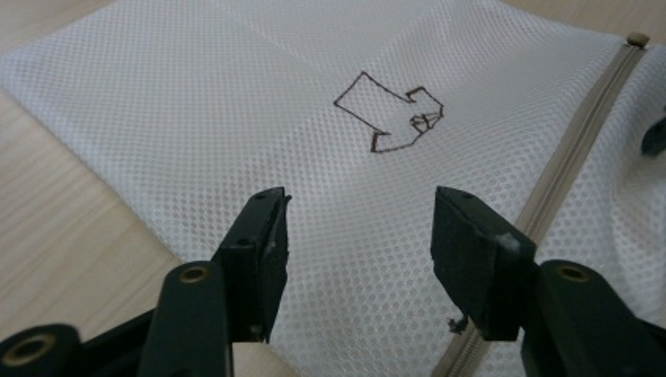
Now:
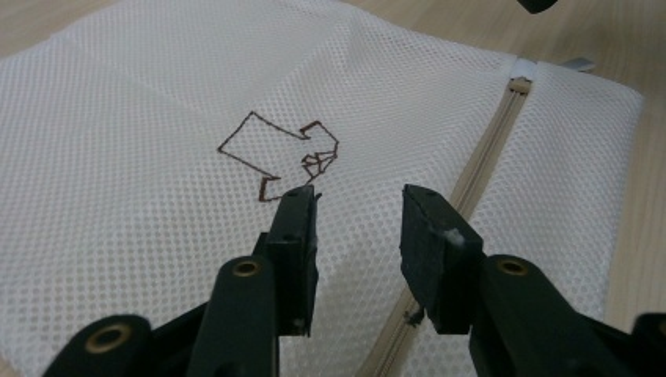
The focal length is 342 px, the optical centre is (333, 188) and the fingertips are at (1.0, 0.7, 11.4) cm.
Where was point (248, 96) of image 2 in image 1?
[360, 57]
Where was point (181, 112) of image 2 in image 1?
[298, 65]
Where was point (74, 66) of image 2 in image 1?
[194, 10]
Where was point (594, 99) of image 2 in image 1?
out of view
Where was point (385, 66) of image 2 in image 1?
[486, 40]
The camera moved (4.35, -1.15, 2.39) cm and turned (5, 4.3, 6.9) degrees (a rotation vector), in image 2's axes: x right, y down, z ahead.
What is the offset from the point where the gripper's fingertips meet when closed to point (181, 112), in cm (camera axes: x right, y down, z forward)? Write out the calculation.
In image 1: (298, 65)
Lens distortion: small
With the camera's turn undone = (298, 65) rotated by (-5, -4.3, -6.9) degrees = (261, 103)
Parallax in x = 261 - 181 = 80 px
Pixels from centre = 261 - 333 = -72 px
Depth = (focal length × move right - pixels from centre × move ahead) / parallax = (342 × 4.35 - (-72) × 2.39) / 80 = (1487.7 - (-172.08)) / 80 = 1659.78 / 80 = 20.7 cm
Right of the camera = (x - centre x) × depth / focal length = (181 - 333) × 20.7 / 342 = -9.2 cm
Down from the camera = (y - centre y) × depth / focal length = (112 - 188) × 20.7 / 342 = -4.6 cm
From the fingertips = (right, down, depth) - fingertips = (-9.2, -4.6, 20.7) - (1.0, 0.7, 11.4) = (-10.2, -5.3, 9.3) cm
Between the fingers? no
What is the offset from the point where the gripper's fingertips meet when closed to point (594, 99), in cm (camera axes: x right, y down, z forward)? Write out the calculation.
In image 1: out of view, so can't triangulate
Estimated depth ≈ 20.9 cm
Right of the camera ≈ 16.2 cm
Down from the camera ≈ -5.5 cm
From the fingertips = (right, down, depth) - fingertips = (16.2, -5.5, 20.9) - (1.0, 0.7, 11.4) = (15.2, -6.2, 9.5) cm
Between the fingers? no
